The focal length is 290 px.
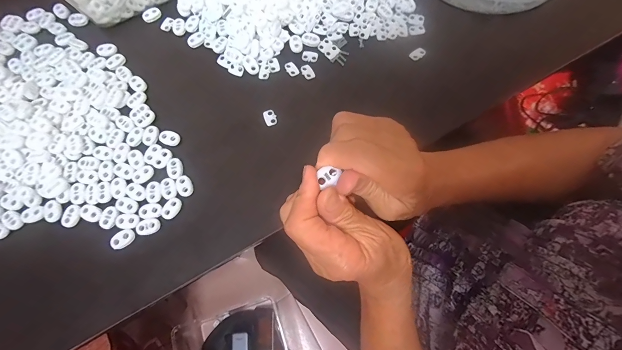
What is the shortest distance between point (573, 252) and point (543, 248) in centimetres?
2.1

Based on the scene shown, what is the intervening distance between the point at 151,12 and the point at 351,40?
0.252 m

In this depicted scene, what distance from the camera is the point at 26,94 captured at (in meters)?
0.331

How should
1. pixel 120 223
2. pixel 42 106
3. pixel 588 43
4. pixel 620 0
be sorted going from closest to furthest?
pixel 120 223 < pixel 42 106 < pixel 620 0 < pixel 588 43

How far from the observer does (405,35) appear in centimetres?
35.2

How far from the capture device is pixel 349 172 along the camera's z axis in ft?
0.646

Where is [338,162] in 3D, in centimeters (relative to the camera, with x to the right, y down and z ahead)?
(1.9, -0.9, 20.2)

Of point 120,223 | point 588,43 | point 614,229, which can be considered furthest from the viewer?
point 588,43

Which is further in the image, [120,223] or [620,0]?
[620,0]

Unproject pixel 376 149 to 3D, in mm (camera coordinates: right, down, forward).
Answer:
(44, -17, 194)

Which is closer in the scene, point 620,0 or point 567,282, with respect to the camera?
point 567,282

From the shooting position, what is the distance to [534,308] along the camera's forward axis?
22.6 cm

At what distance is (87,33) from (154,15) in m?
0.083

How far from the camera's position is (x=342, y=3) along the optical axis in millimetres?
357

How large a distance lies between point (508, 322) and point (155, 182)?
34.6 centimetres

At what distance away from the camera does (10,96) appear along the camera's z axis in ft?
1.076

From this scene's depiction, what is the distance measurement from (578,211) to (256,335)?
915mm

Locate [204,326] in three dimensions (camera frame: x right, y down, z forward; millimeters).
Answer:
(-340, 487, 938)

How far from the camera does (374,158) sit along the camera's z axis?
0.631 ft

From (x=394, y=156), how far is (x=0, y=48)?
18.92 inches

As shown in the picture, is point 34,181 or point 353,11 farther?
point 353,11

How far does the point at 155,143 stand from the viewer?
31.6cm

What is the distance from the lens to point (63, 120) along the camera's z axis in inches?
12.49
